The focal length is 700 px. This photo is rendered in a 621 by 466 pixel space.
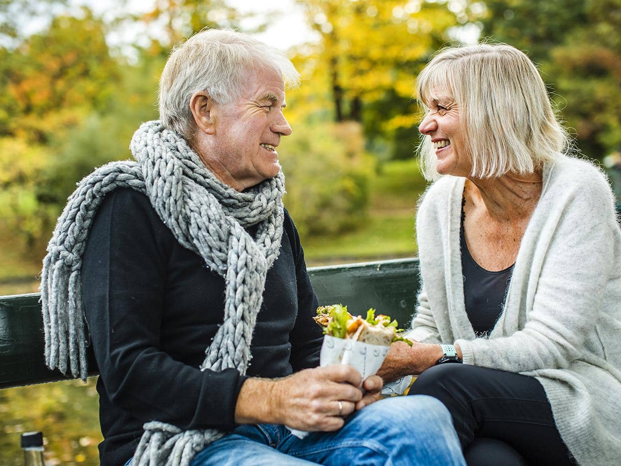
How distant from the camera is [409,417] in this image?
1.84m

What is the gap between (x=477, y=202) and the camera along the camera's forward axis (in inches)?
123

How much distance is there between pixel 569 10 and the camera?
20693 millimetres

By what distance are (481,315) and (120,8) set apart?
54.2 ft

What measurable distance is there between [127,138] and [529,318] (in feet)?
46.3

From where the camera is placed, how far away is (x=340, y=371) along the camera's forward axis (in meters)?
1.90

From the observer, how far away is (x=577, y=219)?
2577mm

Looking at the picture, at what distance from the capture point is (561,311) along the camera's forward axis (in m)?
2.48

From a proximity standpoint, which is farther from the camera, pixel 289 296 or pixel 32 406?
pixel 32 406

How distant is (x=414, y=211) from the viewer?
19578mm

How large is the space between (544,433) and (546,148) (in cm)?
114

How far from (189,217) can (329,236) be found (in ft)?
45.2

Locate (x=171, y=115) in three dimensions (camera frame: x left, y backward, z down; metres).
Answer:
(0.48, -2.43, -0.41)

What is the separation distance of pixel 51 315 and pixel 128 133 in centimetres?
1416

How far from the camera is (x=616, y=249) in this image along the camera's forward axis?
8.77ft

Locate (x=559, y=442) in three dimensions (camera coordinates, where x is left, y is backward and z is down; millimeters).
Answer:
(-854, -2378, 717)

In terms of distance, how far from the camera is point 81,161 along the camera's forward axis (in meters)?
14.6

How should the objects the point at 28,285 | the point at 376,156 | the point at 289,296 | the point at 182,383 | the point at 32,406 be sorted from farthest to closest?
the point at 376,156, the point at 28,285, the point at 32,406, the point at 289,296, the point at 182,383

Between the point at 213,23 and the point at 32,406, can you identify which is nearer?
the point at 32,406

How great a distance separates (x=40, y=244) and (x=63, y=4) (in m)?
6.48

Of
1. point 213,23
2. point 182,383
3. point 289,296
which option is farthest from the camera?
point 213,23

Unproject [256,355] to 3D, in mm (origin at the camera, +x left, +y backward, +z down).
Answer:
(179, -2286, 403)

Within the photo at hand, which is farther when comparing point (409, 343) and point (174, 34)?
point (174, 34)
